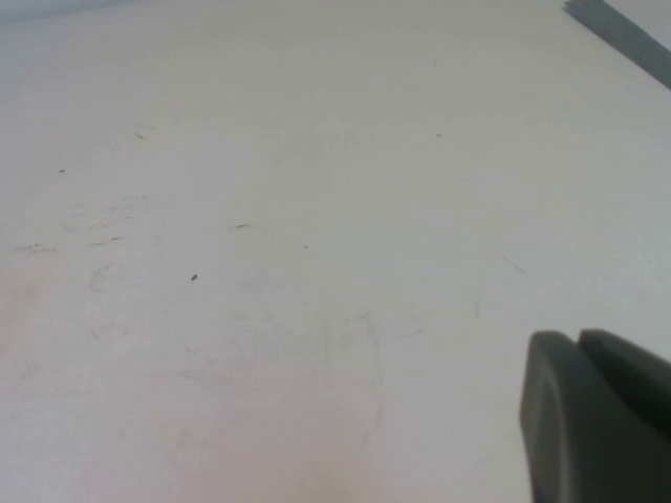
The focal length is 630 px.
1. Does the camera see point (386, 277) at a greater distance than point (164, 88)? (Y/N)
N
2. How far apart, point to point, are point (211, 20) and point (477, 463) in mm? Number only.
566
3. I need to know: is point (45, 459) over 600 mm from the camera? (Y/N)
N
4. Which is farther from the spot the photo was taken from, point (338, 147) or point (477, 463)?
point (338, 147)
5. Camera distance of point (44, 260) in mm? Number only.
406
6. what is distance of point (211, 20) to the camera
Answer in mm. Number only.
677
